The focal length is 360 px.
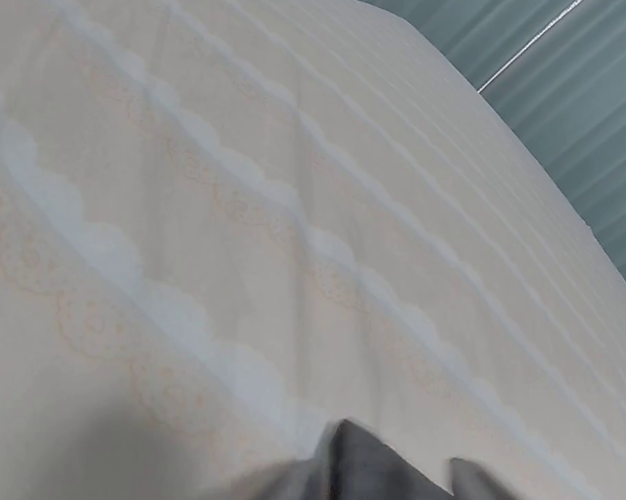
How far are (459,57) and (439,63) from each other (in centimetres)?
47.3

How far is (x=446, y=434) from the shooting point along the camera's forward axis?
132 millimetres

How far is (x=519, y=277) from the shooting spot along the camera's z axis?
0.921ft

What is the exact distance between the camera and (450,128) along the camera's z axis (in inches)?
17.20

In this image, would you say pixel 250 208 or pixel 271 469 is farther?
pixel 250 208

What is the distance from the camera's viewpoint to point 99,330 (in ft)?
0.30

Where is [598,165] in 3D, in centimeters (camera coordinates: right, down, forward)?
(102.7, -34.3, 102.8)

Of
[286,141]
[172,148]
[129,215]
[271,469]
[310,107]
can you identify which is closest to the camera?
[271,469]

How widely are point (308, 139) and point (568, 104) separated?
127.8cm

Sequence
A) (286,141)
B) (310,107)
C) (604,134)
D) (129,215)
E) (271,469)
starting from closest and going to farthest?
1. (271,469)
2. (129,215)
3. (286,141)
4. (310,107)
5. (604,134)

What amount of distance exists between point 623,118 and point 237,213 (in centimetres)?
142.0

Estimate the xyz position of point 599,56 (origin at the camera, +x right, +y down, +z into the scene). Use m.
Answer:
(0.928, -0.701, 0.883)

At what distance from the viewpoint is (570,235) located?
0.58m

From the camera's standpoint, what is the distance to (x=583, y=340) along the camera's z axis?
0.30 m

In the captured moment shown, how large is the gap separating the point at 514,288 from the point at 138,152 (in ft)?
0.90

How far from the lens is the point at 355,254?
0.559 feet

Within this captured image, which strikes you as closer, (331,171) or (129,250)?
(129,250)

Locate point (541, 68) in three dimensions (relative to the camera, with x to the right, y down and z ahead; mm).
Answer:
(761, -665, 1008)

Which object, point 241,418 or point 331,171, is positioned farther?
point 331,171

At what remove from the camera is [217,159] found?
0.16 meters

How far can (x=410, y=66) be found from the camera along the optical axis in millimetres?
536

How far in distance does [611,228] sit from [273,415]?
1.53m

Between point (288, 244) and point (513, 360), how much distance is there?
0.538 feet
